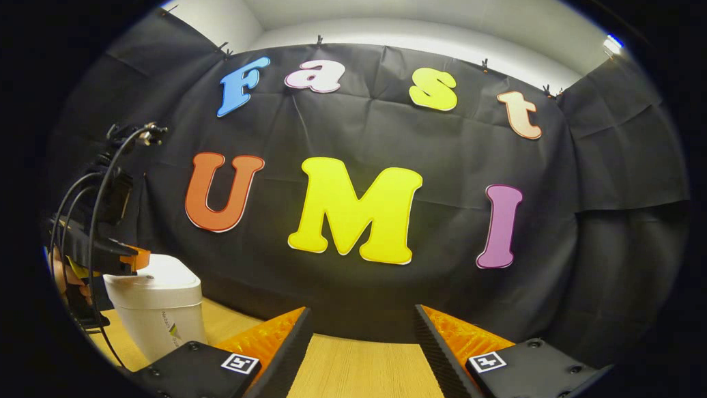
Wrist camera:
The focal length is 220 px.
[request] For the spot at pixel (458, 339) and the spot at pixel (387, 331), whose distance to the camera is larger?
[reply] the spot at pixel (387, 331)
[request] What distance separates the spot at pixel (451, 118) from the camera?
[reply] 754 millimeters
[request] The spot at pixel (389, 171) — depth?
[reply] 682 millimeters
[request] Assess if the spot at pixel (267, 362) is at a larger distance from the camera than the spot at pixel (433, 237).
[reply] no
